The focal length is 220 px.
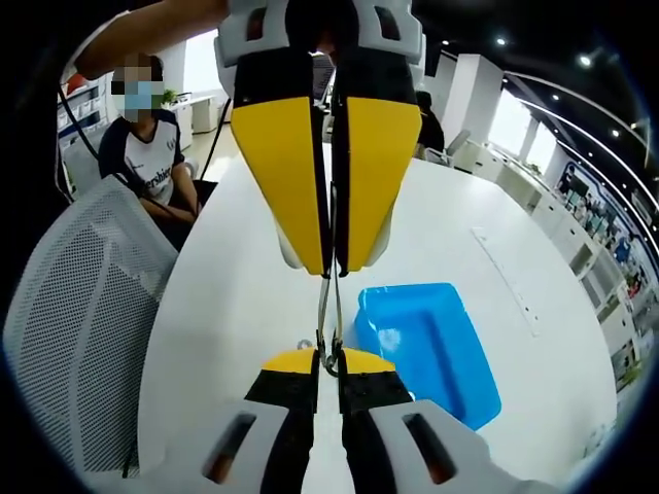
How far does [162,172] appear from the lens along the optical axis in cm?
57.0

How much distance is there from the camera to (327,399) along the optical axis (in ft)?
0.557

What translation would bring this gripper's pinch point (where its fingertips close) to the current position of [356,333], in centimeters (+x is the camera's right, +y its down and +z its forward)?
(2.3, 2.7, 9.7)

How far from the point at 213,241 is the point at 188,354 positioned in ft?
0.568

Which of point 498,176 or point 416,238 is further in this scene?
point 498,176

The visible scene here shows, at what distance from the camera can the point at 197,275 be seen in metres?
0.244

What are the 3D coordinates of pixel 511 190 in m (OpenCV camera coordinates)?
(2.504, -0.844, 2.195)

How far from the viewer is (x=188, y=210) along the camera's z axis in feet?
2.390

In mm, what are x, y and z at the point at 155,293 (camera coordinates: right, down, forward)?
(-237, 58, 220)

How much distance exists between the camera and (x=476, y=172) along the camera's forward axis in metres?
2.836

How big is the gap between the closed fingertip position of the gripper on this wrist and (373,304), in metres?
0.100

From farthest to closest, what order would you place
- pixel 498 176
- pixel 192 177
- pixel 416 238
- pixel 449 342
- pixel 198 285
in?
pixel 498 176 > pixel 192 177 > pixel 416 238 > pixel 198 285 > pixel 449 342

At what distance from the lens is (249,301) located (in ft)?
0.770

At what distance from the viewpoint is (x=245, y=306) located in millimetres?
229

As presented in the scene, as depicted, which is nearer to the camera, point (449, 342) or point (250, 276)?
point (449, 342)

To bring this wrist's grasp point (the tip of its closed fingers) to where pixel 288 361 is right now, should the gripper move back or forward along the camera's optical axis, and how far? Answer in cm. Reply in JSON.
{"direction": "back", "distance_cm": 3.9}

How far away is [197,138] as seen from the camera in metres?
2.922

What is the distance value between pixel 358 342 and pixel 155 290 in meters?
0.269

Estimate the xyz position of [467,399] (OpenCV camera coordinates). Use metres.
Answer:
(0.147, 0.161, 0.160)

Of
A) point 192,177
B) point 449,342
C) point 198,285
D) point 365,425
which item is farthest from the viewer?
point 192,177

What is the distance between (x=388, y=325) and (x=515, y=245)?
49.1 cm

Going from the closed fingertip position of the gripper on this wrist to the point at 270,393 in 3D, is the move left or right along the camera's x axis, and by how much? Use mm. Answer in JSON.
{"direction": "left", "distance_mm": 26}

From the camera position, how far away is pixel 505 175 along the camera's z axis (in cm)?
215.0

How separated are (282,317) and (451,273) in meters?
0.272

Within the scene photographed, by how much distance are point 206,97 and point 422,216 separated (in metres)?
4.366

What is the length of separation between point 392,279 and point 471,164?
12.035 feet

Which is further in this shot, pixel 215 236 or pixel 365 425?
pixel 215 236
